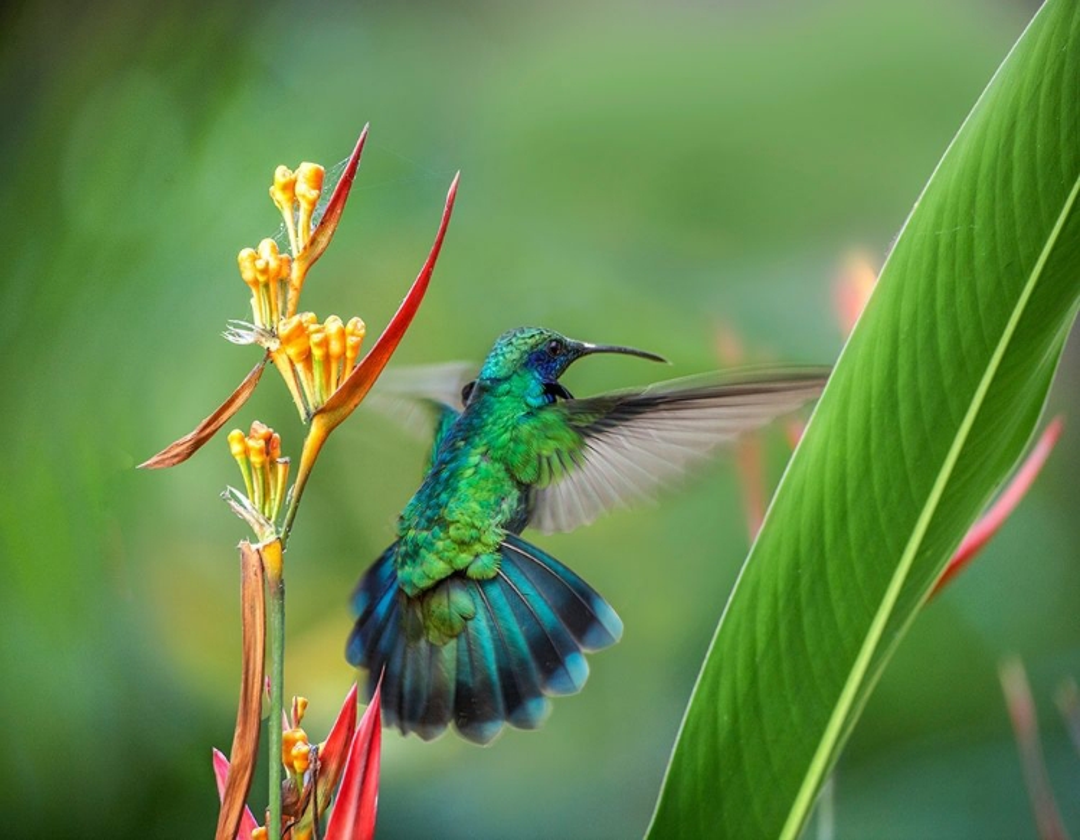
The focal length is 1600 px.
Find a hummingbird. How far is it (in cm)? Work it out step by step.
Pixel: (506, 483)
Edge pixels: (385, 716), (661, 358)
Size in pixels = sqrt((661 - 385)^2 + (716 - 358)^2) = 452 px
Actual size: about 10.3 cm
Depth = focal length * actual size / size in pixels = 1600 * 10.3 / 452 = 36.5 cm
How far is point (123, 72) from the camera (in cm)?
47.1
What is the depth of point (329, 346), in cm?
27.9
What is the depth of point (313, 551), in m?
0.447
